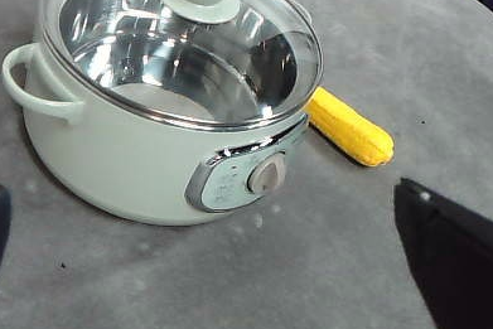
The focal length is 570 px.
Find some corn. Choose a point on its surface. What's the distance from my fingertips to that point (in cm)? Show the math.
Where the fingertips would meet: at (203, 200), depth ≈ 13.3 cm
Corn: at (349, 126), depth ≈ 59.6 cm
Ahead = object depth − fingertip depth = 59.6 − 13.3 = 46.3 cm
Right of the fingertips ≈ 15.2 cm
Down from the fingertips ≈ 1.6 cm
Straight-line distance = √(ahead² + right² + down²) = √(46.3² + 15.2² + 1.6²) = 48.8 cm
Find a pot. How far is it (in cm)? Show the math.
Pixel: (158, 148)
Edge pixels: (38, 19), (289, 151)
Apparent size = √((289 − 38)² + (151 − 19)²) = 284 px
Physical size ≈ 21.6 cm
Distance from the camera = focal length × physical size / apparent size = 570 × 21.6 / 284 = 43.4 cm
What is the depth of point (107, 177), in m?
0.430
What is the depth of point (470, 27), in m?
0.921
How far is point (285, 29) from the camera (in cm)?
53.7
